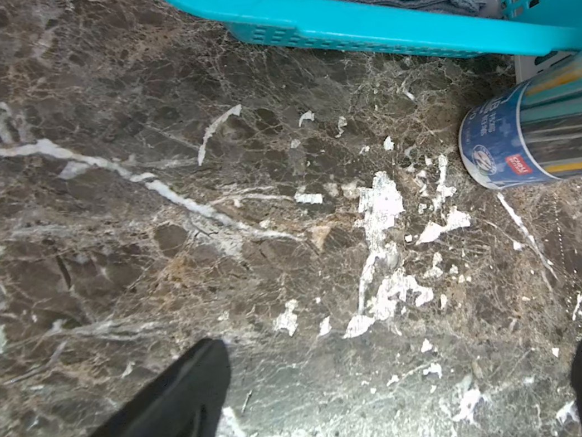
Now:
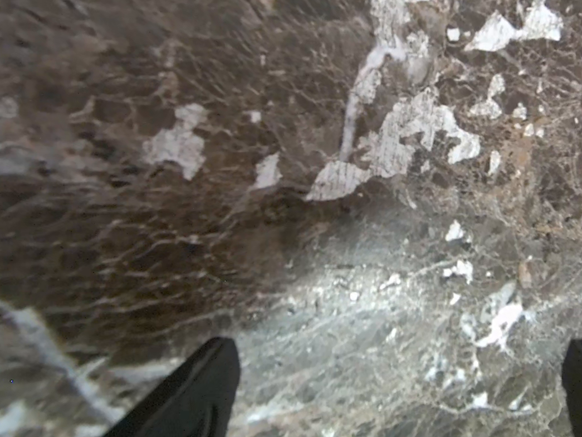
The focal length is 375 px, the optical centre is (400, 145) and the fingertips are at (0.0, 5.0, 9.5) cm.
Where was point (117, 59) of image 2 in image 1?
[263, 286]
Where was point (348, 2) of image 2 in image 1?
[355, 237]
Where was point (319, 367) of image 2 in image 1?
[358, 436]
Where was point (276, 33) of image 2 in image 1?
[325, 259]
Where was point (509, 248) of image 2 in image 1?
[463, 352]
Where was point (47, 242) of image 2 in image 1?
[237, 373]
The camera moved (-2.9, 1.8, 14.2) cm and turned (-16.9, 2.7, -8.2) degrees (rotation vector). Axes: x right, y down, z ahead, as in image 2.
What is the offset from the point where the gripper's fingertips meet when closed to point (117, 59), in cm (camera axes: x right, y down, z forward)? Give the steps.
Same point in image 1: (263, 286)
Lens distortion: small
Without the rotation = (263, 286) rotated by (16.9, -2.7, 8.2) degrees = (240, 150)
Shift in x = 240 - 117 = 123 px
Pixels from centre = 240 - 400 = -160 px
Depth = (focal length * move right - pixels from centre * move ahead) / shift = (375 * (-2.9) - (-160) * 14.2) / 123 = (-1087.5 - (-2272)) / 123 = 1184.5 / 123 = 9.6 cm
Right of the camera = (x - centre x) * depth / focal length = (117 - 400) * 9.6 / 375 = -7.2 cm
Down from the camera = (y - centre y) * depth / focal length = (59 - 145) * 9.6 / 375 = -2.2 cm
Offset = (right, down, depth) - fingertips = (-7.2, -2.2, 9.6) - (0.0, 5.0, 9.5) = (-7.2, -7.2, 0.1) cm
Would the fingertips close on that exact spot? no
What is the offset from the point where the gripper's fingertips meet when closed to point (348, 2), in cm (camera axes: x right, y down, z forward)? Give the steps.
Same point in image 1: (355, 237)
Lens distortion: small, but non-square pixels can throw off triangulation
Depth: about 11.7 cm
Right of the camera: about -1.6 cm
Down from the camera: about -4.2 cm
Offset = (right, down, depth) - fingertips = (-1.6, -4.2, 11.7) - (0.0, 5.0, 9.5) = (-1.6, -9.2, 2.2) cm
Would the fingertips close on that exact spot? no
